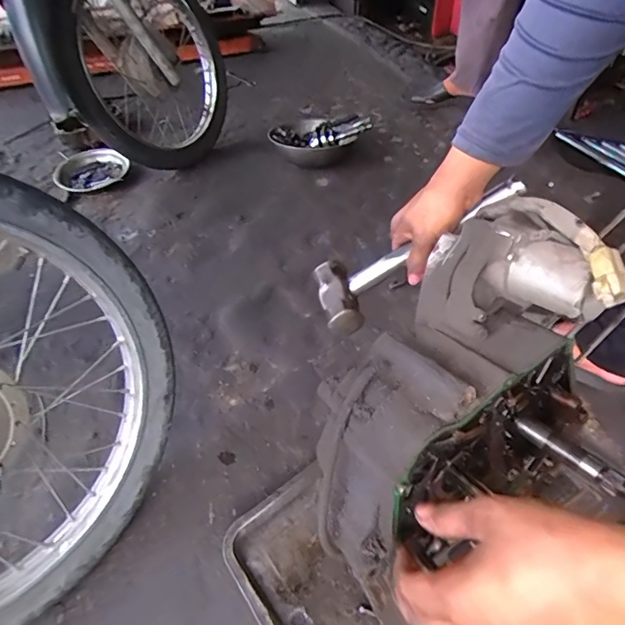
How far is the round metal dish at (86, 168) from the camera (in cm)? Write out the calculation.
Edges: (53, 181), (129, 160)
Real span across the line of sight ~ 23.7 cm
Span in pixels = sqrt((129 - 53)**2 + (181 - 160)**2) = 79 px
Focal length ~ 450 px
Depth = focal length * real span / span in pixels = 450 * 23.7 / 79 = 135.0 cm
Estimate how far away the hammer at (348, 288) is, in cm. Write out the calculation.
Edges: (328, 327), (510, 178)
Real span across the line of sight ~ 27.7 cm
Span in pixels = sqrt((510 - 328)**2 + (327 - 178)**2) = 235 px
Depth = focal length * real span / span in pixels = 450 * 27.7 / 235 = 53.0 cm
